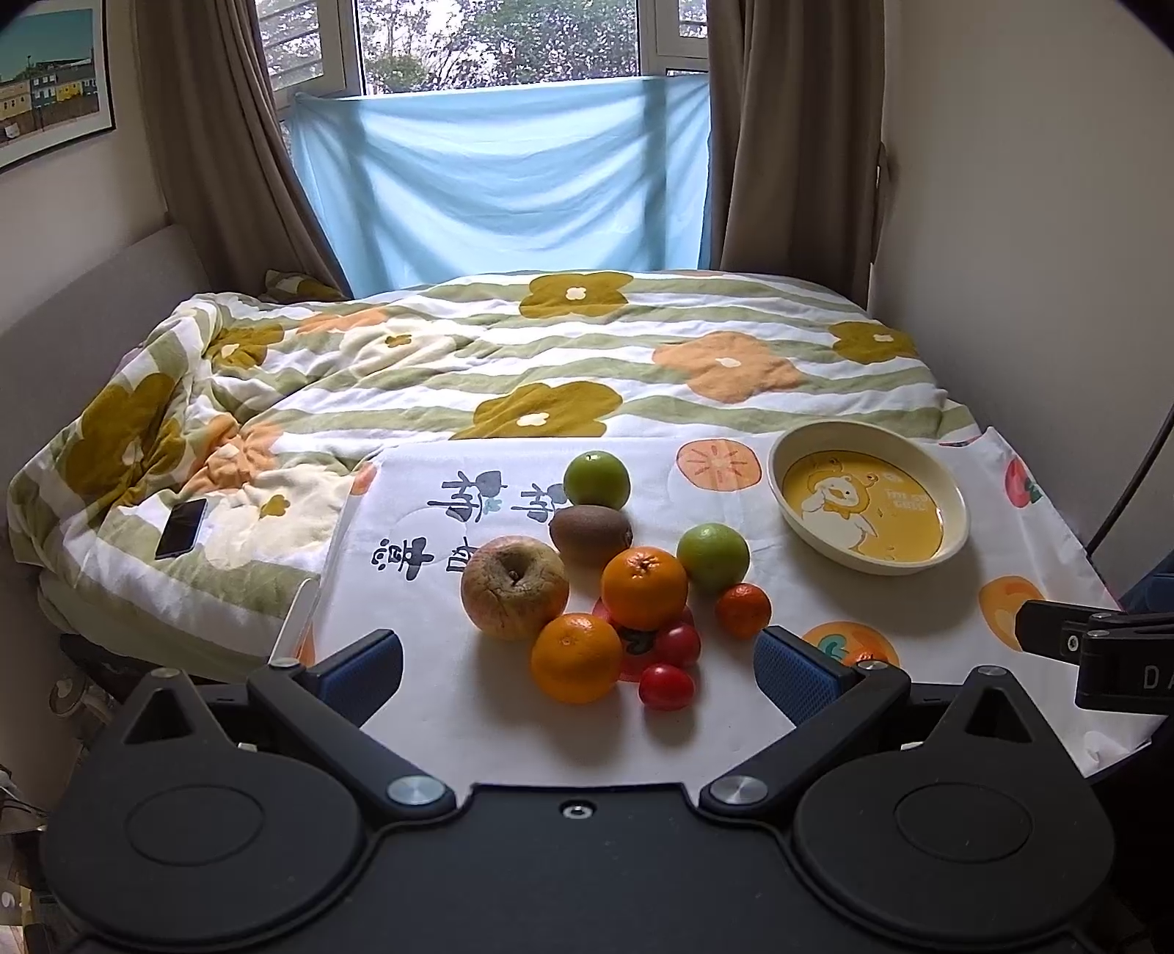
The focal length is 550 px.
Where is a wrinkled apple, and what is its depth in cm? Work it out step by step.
Position in the image: (513, 585)
Opposite edges: (460, 588), (569, 588)
Size in the image = 569 - 460 = 109 px
Real size ≈ 7.2 cm
Distance = focal length · real size / size in the image = 550 · 7.2 / 109 = 36.3 cm
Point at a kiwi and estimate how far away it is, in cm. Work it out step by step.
Position in the image: (589, 533)
Opposite edges: (551, 539), (632, 539)
Size in the image = 632 - 551 = 81 px
Real size ≈ 6.3 cm
Distance = focal length · real size / size in the image = 550 · 6.3 / 81 = 42.8 cm
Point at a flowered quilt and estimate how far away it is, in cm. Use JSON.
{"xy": [587, 352], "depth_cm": 108.1}
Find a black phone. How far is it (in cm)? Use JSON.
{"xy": [180, 526], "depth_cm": 75.0}
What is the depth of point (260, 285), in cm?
154.2
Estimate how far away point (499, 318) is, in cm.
124.2
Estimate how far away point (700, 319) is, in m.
1.175
